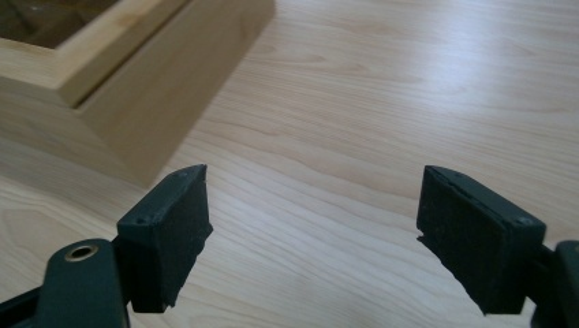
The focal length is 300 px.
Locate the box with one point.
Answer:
(157, 75)
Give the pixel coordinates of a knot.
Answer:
I can't tell, because I don't see any knot.
